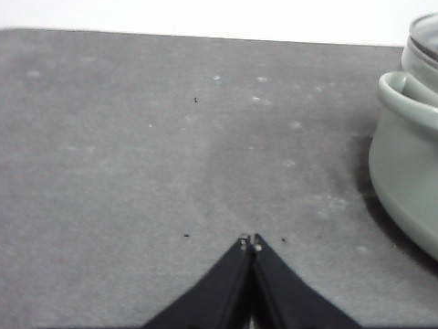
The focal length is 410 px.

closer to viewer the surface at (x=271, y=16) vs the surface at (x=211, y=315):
The surface at (x=211, y=315).
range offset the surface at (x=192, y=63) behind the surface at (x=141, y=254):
0.338 meters.
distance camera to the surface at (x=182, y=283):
0.273 meters.
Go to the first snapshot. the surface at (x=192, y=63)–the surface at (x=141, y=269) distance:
0.414 meters.
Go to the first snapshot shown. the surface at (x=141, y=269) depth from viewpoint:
0.281 meters.
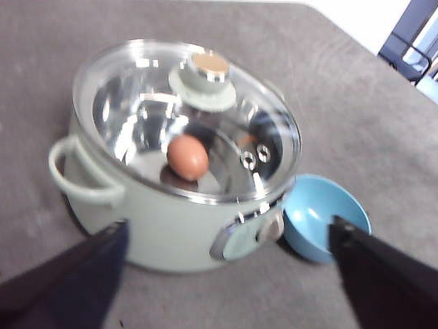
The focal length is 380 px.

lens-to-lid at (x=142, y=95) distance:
0.460 meters.
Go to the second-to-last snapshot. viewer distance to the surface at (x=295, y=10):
0.743 meters.
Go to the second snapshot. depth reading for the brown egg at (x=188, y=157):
0.440 meters.
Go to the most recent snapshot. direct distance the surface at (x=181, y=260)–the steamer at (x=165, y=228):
0.048 meters.
